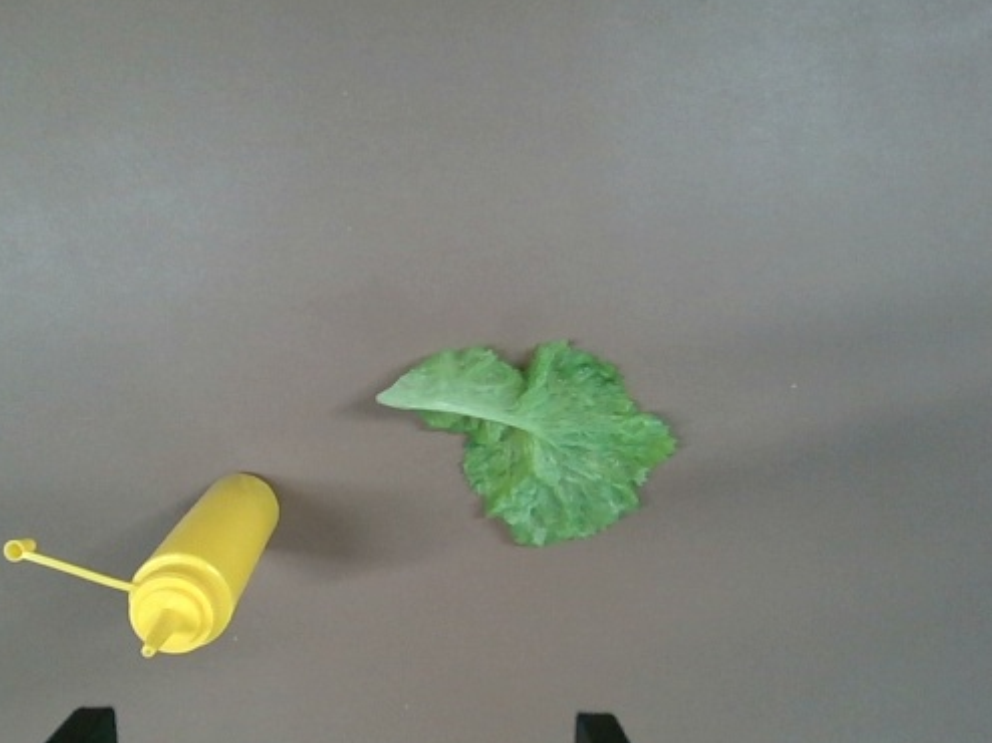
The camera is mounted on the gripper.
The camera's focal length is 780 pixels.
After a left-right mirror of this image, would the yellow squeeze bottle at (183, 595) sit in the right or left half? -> right
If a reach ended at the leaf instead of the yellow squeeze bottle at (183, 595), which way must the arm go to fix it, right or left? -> left
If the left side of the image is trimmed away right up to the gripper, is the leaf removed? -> no
